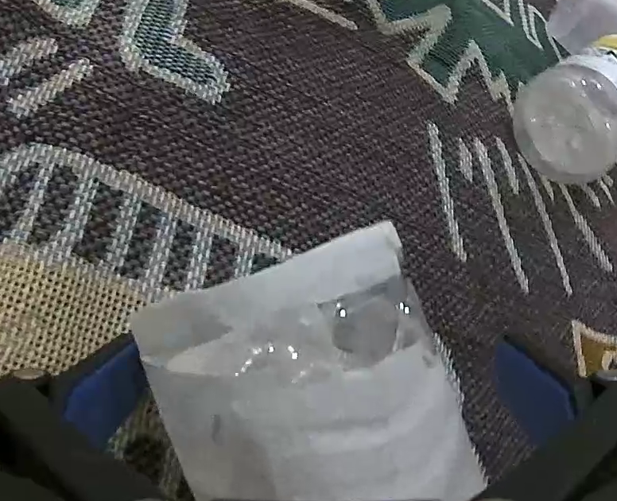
Operator: Along the viewing direction, how far away is the spot at pixel <349, 410> (inches)? Round it. Format: JSON
Robot: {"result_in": 5}
Operator: In this picture, how far from the camera is the spot at pixel <520, 253> (inches)? Round it. Format: JSON
Robot: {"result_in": 11}
Operator: Guess how far the spot at pixel <464, 304> is from the lens. [inches] Round it. Format: JSON
Robot: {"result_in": 9}
Operator: Of the spot at pixel <542, 102> and the spot at pixel <40, 214>, which sits deeper in the scene? Format: JSON
Robot: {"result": "spot at pixel <542, 102>"}
Operator: Is the spot at pixel <199, 242> nearer to the camera than the spot at pixel <426, 198>, or the other way round? Format: JSON
Robot: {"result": "spot at pixel <199, 242>"}
Operator: Distance between the spot at pixel <199, 242> and the spot at pixel <40, 214> please
[inches] Round it. Format: JSON
Robot: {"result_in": 2}
